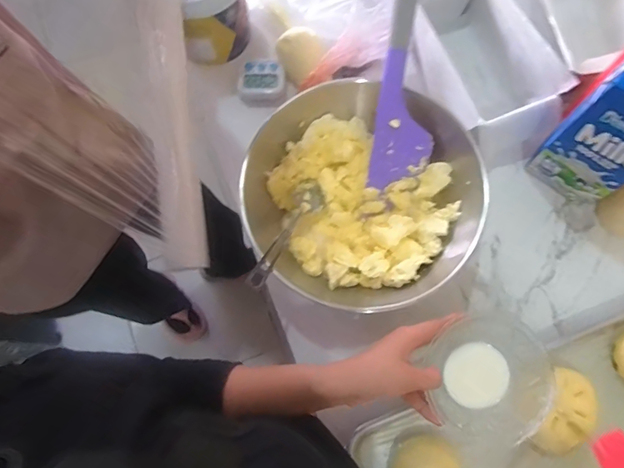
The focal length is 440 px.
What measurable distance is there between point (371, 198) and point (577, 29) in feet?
1.431

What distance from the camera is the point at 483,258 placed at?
21.57 inches

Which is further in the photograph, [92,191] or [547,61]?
[92,191]

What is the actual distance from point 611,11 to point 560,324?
1.497 ft

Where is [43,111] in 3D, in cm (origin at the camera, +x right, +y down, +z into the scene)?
(-29.5, -13.5, 50.1)

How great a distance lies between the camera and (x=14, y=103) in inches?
18.68

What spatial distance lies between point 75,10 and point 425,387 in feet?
2.182

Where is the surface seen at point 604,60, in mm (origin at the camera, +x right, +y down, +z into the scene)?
(346, -205, 504)

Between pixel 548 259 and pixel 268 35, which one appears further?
pixel 268 35

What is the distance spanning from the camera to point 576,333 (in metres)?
0.509

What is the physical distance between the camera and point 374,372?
0.397m

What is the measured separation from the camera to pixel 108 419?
9.07 inches

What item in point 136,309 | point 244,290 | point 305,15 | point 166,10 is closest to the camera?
point 166,10

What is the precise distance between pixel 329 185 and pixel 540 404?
31.8 cm

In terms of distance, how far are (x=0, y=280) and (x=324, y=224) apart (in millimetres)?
409

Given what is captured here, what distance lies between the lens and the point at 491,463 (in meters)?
0.474

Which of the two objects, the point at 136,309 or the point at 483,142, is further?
the point at 136,309

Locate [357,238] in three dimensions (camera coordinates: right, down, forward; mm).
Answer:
(55, 6, 524)

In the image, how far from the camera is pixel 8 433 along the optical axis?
8.07 inches

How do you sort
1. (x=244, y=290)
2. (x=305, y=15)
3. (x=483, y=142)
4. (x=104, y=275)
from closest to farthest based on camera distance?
(x=483, y=142), (x=305, y=15), (x=104, y=275), (x=244, y=290)

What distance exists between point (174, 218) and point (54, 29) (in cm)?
37.6

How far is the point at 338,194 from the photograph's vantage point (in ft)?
1.734

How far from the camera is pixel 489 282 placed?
53.9cm
